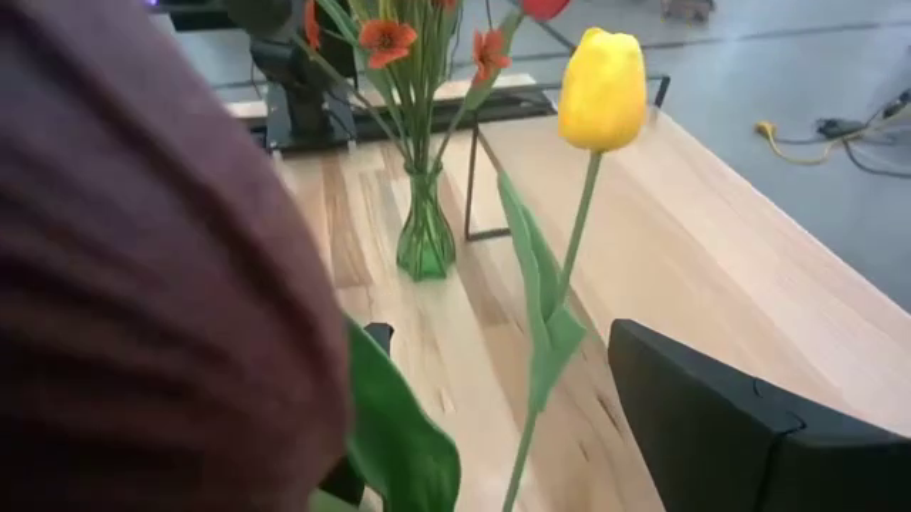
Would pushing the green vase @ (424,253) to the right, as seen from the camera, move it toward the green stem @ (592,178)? Yes.
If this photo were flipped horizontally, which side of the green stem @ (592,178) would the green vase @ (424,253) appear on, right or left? Right.
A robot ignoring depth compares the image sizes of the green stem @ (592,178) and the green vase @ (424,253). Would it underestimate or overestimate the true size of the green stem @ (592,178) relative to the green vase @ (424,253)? Overestimate.
